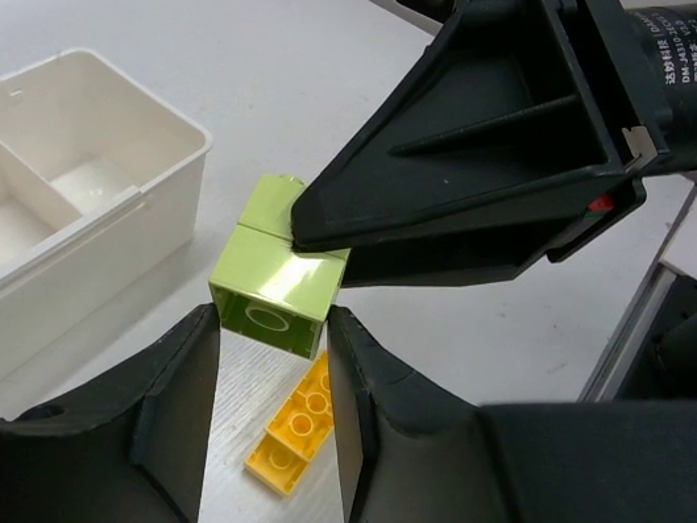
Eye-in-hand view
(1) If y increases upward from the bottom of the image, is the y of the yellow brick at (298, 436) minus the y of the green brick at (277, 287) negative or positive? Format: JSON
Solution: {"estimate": "negative"}
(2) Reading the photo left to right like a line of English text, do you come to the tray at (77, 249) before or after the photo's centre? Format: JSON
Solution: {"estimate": "before"}
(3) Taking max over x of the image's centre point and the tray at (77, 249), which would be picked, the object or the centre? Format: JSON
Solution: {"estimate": "the centre"}
